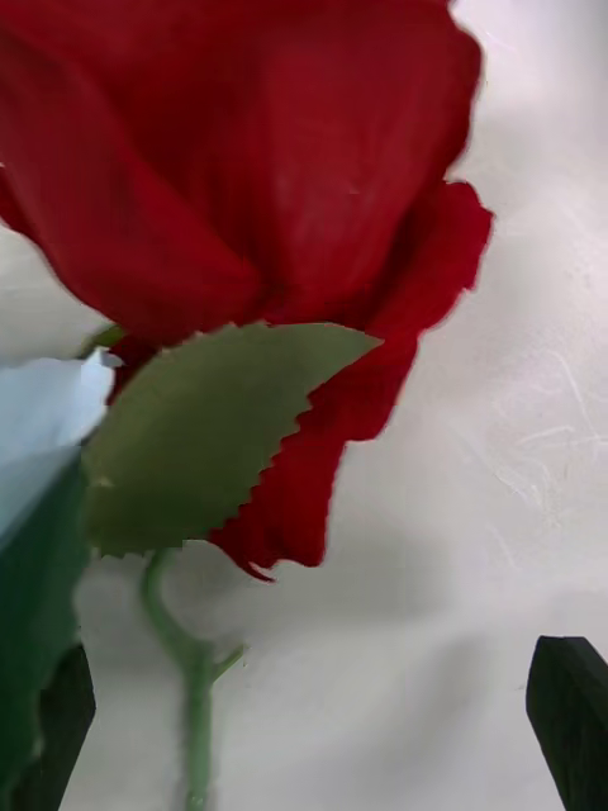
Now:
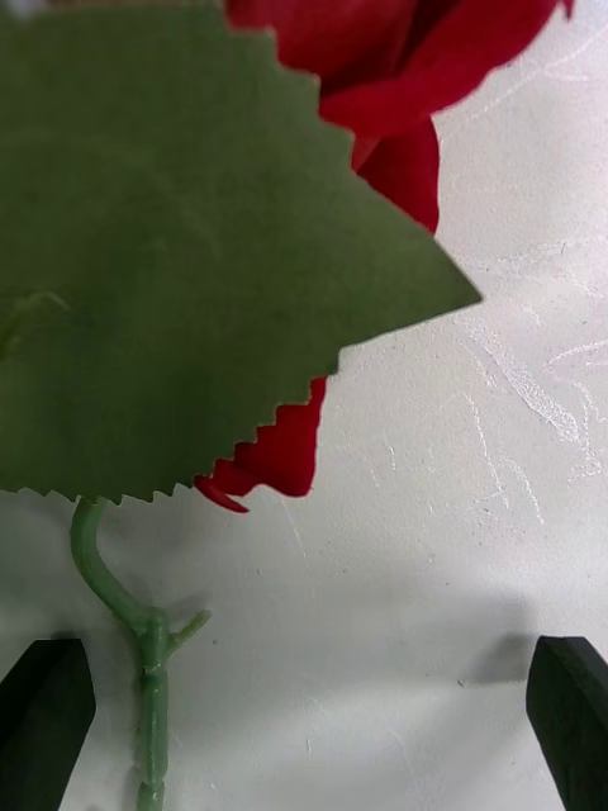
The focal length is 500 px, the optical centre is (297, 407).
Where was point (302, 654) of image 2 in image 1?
[321, 681]
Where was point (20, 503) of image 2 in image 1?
[98, 559]
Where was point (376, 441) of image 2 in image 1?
[379, 508]
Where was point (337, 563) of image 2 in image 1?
[349, 605]
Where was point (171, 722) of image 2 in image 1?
[213, 740]
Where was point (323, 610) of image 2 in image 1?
[338, 644]
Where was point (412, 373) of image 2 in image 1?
[406, 455]
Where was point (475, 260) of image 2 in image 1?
[453, 370]
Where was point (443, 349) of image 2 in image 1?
[430, 436]
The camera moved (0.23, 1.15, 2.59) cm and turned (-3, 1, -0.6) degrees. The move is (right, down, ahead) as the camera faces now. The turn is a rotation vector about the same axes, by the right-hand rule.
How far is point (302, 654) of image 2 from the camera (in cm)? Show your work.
Match in image 1: (321, 681)
Lens distortion: small
Without the rotation = (321, 681) rotated by (3, -1, 0.6) degrees = (309, 648)
Disparity in x = 309 - 302 = 7 px, too small to triangulate
Depth by eye ≈ 10.3 cm
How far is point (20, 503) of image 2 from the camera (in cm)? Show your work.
Match in image 1: (98, 559)
Lens distortion: small
Without the rotation = (98, 559) rotated by (3, -1, 0.6) degrees = (89, 530)
Disparity in x = 89 - 20 = 69 px
Pixels from centre = 89 - 297 = -208 px
Depth = (focal length * move right - pixels from centre * move ahead) / disparity = (500 * 0.23 - (-208) * 2.59) / 69 = (115 - (-538.72)) / 69 = 653.72 / 69 = 9.5 cm
